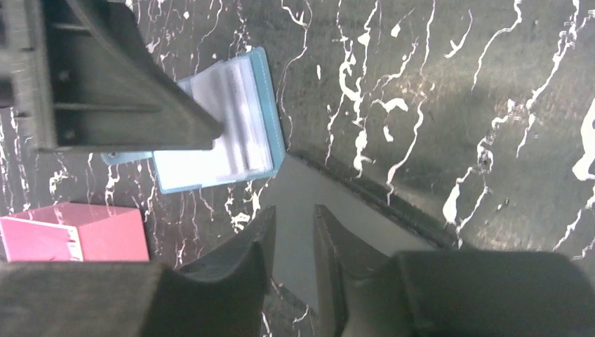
Q: How much farther from the viewer is the surface at (121, 157) than the surface at (273, 301)?
A: Around 6.6 cm.
Q: Could you check which is nearer to the camera, the surface at (357, 24) or the surface at (69, 156)?
A: The surface at (357, 24).
Q: Say the depth of the surface at (290, 191).
A: Around 22.8 cm.
Q: Along the viewing direction, how far away is the surface at (416, 219)?
A: Around 21.5 cm.
Q: Using depth, how far is the surface at (273, 301) from the surface at (357, 24)?
A: Around 24.7 cm.
